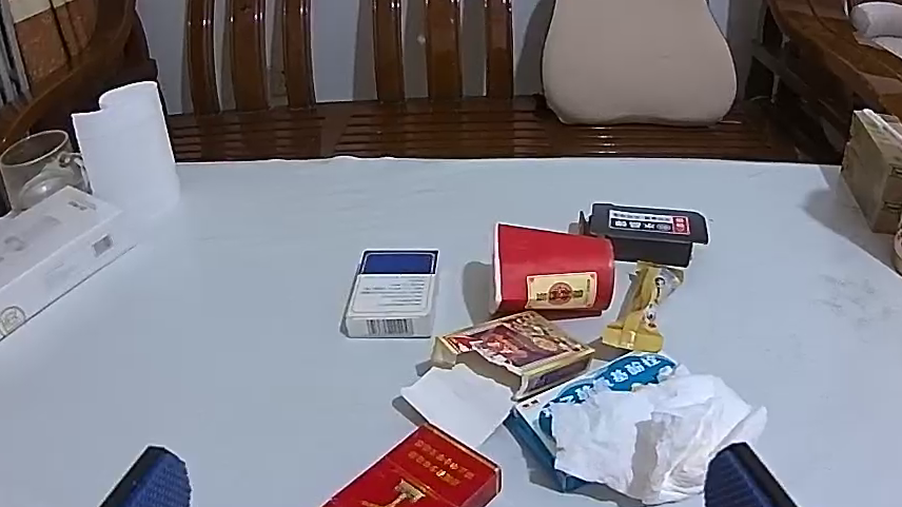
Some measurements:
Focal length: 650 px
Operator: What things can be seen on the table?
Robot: There are several small boxes, a paper cup, a black container, a yellow wrapper, crumpled tissue, a white roll and a glass mug.
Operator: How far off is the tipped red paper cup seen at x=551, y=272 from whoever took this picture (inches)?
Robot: About 17.3 inches.
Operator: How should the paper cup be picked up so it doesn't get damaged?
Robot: Gently, without squeezing its sides
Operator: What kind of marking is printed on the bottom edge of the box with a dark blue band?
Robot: A barcode
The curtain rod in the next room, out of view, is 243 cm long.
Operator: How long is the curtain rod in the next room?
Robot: The curtain rod is 243 cm long.
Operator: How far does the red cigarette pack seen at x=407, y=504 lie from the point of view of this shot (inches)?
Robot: About 12.6 inches.
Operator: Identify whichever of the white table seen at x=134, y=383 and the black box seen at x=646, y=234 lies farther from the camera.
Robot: The black box.
